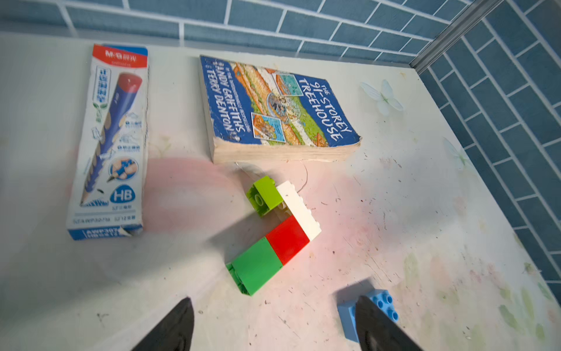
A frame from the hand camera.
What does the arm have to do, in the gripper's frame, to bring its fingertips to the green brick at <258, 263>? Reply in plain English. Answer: Shift 0.015 m left, 0.050 m down and 0.068 m forward.
